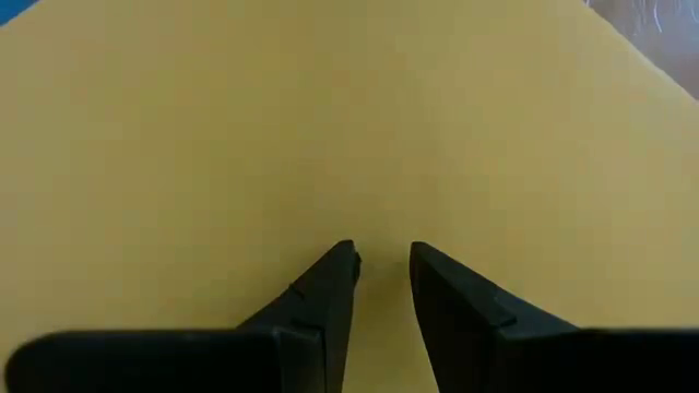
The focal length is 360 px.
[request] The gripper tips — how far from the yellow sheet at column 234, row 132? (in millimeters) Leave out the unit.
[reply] 62
